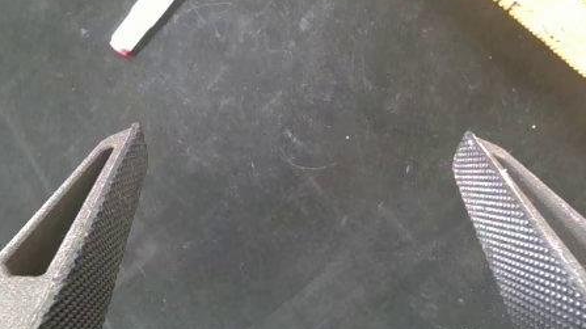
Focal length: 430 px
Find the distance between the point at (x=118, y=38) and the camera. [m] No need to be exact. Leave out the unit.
0.30
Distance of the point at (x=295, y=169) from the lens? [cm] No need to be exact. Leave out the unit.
28
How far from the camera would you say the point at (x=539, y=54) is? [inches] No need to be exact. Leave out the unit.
10
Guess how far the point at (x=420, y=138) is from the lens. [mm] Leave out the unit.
260
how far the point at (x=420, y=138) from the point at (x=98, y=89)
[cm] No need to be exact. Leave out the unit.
23
